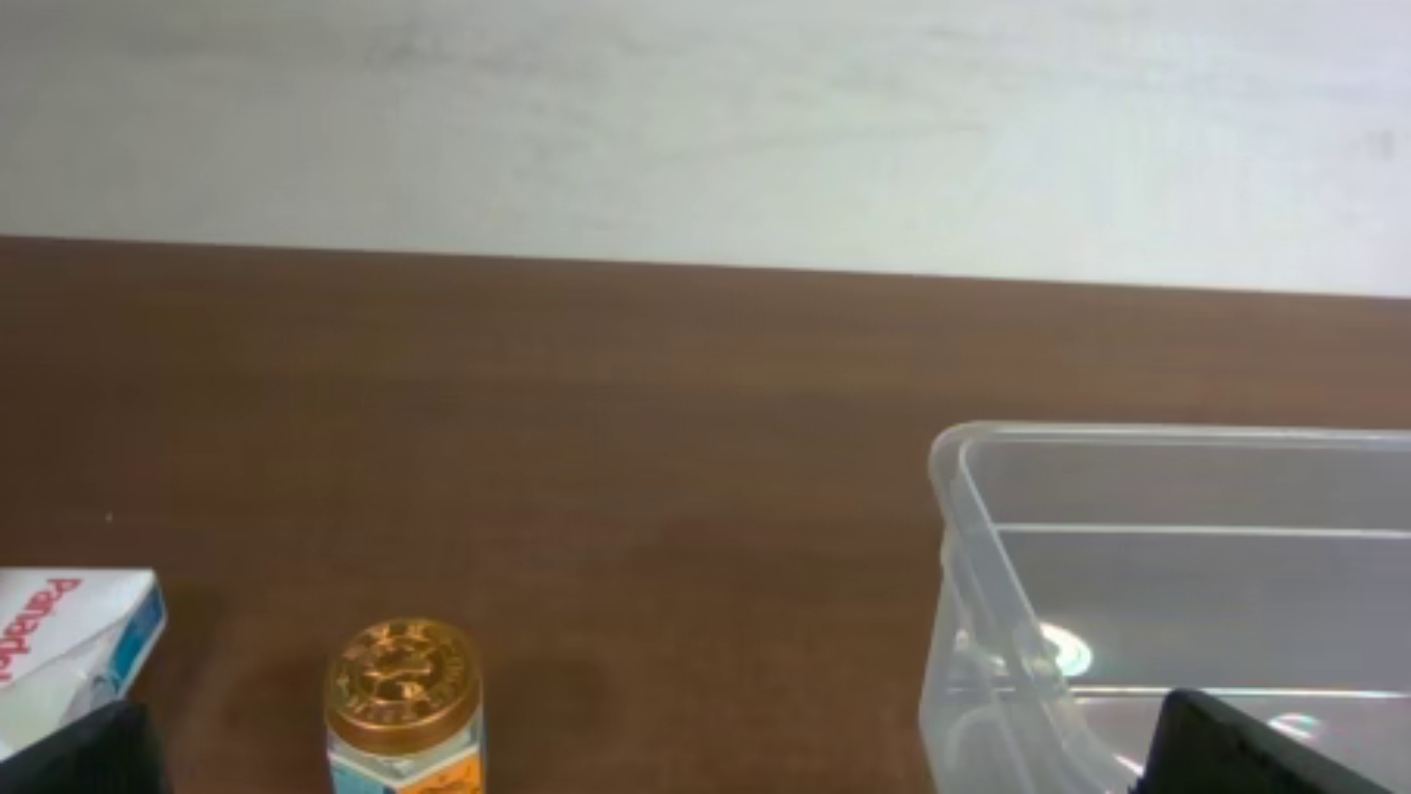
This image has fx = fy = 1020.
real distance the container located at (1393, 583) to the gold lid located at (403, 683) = 29.6 centimetres
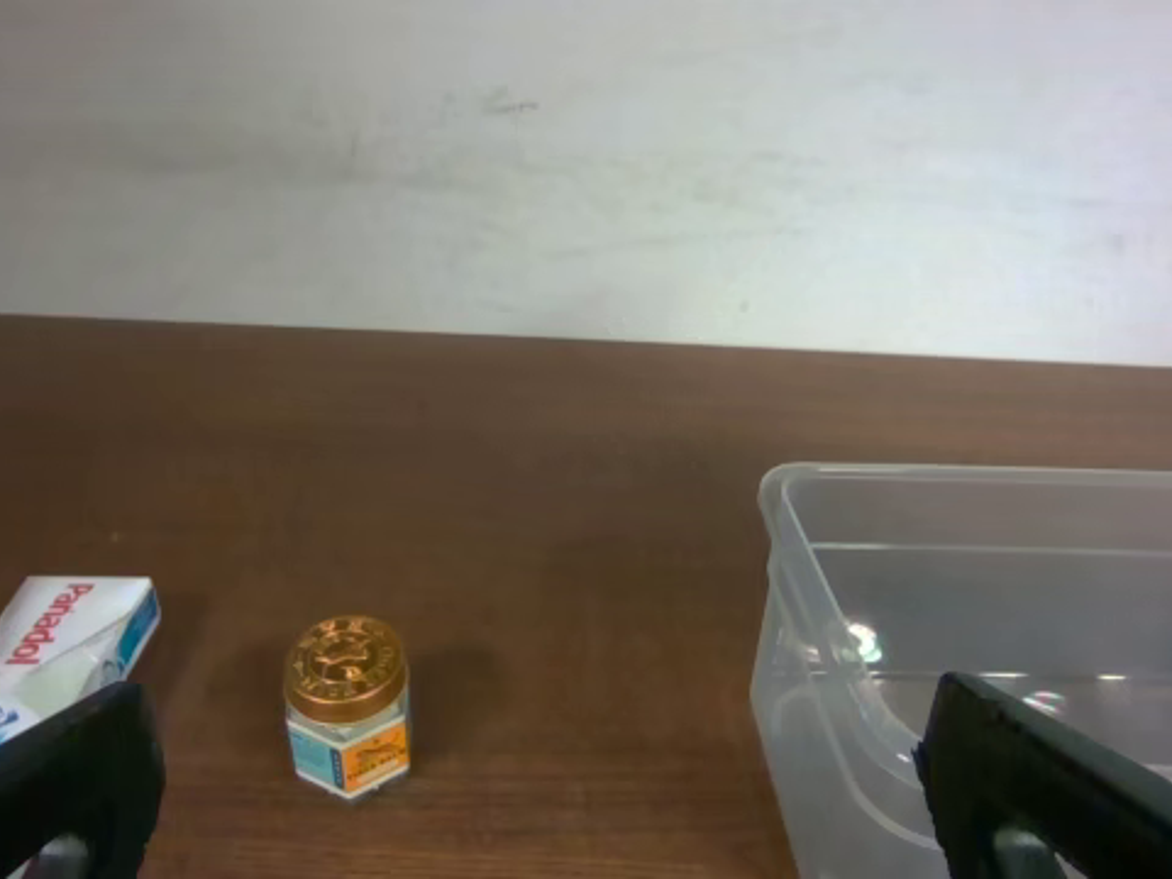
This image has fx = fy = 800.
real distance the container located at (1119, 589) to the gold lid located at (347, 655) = 29.4 centimetres
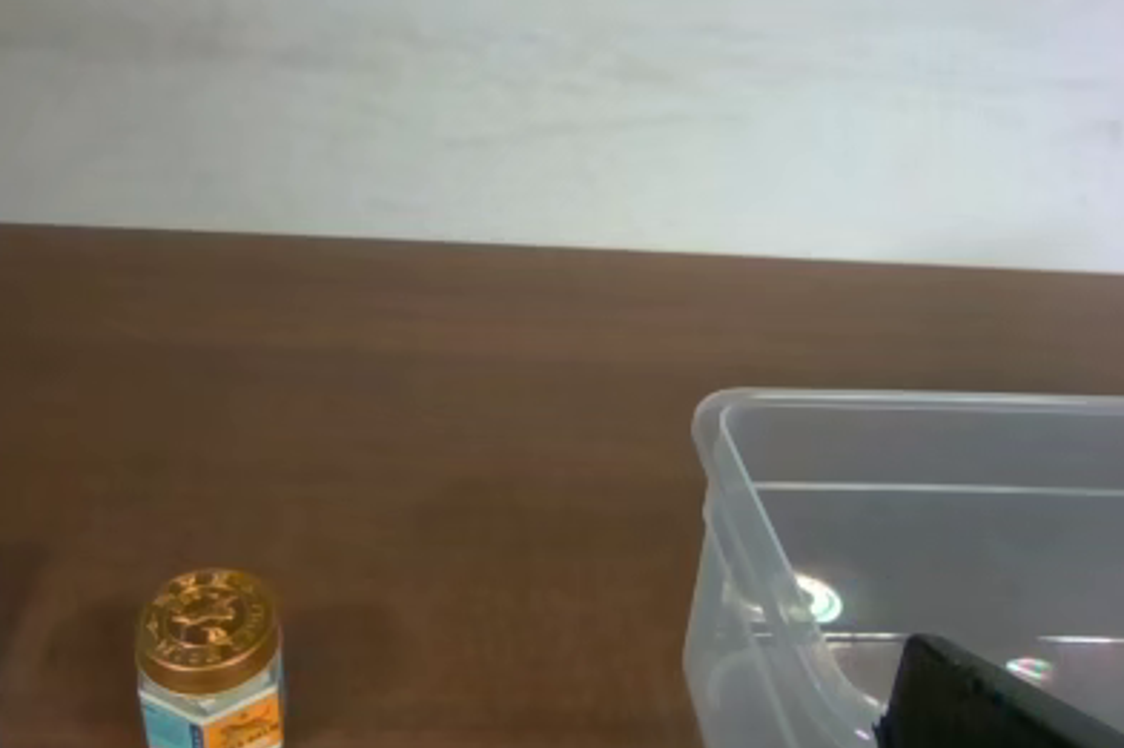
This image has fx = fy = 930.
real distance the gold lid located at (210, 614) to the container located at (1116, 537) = 29.4 centimetres
